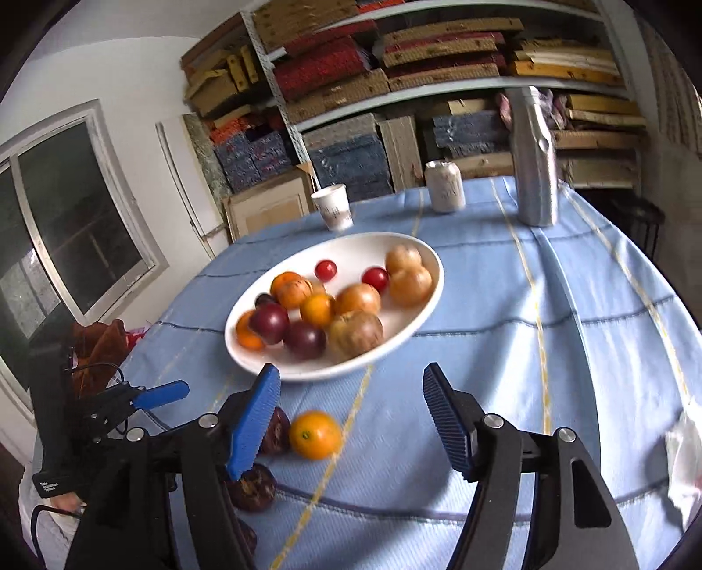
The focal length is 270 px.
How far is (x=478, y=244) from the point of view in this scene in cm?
33.9

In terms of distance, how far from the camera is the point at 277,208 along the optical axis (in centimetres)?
140.3

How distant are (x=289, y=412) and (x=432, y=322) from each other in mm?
158

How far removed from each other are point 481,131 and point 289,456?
136.6 cm

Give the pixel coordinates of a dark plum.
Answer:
(274, 429)

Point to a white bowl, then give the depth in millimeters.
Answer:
(360, 249), 384 millimeters

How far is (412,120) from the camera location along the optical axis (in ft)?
3.541

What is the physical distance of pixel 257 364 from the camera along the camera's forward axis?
0.791 ft

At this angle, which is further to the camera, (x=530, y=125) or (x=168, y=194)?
(x=168, y=194)

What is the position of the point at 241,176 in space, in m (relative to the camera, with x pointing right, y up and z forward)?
(-0.722, 0.792, 1.510)

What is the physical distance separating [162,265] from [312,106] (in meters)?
1.170

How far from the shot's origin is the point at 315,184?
1319 mm

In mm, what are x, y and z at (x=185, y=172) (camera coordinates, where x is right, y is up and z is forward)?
(-1003, 761, 1259)

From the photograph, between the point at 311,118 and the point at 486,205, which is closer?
the point at 486,205

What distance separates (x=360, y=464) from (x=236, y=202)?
1.641 meters

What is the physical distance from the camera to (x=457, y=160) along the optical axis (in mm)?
1089

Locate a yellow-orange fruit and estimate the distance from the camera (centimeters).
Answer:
[315,434], 16.1 centimeters

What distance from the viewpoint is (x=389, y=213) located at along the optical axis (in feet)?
1.756

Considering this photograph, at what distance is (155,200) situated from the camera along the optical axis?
1.122 metres

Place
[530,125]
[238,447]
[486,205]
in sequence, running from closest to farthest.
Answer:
1. [238,447]
2. [530,125]
3. [486,205]
